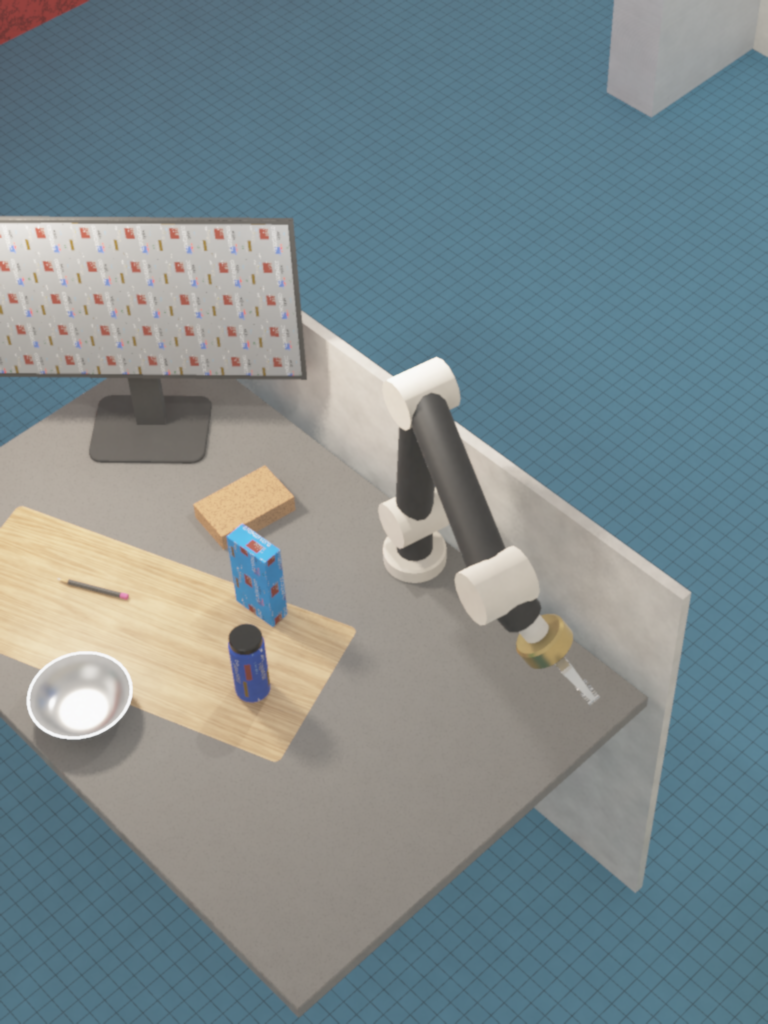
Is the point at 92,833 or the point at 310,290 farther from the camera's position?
the point at 310,290

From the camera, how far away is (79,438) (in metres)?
3.397

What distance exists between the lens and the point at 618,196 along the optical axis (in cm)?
490.3

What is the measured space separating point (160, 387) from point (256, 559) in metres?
0.524

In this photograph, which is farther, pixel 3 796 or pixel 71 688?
pixel 3 796

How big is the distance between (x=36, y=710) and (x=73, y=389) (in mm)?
1662

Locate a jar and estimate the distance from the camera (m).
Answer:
(249,663), 2.904 m

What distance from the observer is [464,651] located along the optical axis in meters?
3.051

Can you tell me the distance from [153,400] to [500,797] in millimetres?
1029

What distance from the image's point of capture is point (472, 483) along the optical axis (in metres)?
2.686

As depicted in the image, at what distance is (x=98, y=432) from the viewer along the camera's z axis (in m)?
3.392

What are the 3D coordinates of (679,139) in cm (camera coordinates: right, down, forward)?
(83.5, -105.2, 505.4)

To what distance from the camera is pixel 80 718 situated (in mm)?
2981

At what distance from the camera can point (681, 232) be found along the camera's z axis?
15.750ft

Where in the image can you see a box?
[257, 575]

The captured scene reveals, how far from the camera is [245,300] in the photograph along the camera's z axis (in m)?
3.129

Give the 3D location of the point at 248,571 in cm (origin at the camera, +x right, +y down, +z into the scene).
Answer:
(-22.9, 10.1, 302.3)

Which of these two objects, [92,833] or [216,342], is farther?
[92,833]

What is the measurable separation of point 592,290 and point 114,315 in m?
1.825
